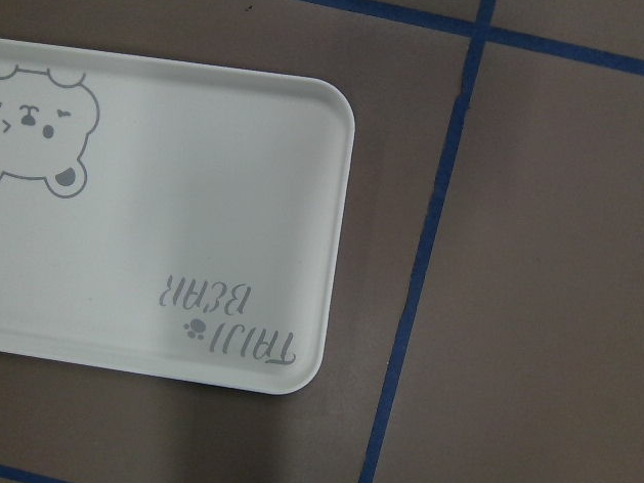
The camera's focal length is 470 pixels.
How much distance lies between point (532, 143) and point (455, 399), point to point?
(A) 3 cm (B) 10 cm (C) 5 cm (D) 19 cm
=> D
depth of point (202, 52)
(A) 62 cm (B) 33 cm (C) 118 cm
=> B
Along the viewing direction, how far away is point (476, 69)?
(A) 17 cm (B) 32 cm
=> B
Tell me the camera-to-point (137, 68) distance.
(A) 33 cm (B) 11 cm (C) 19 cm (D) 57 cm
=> A
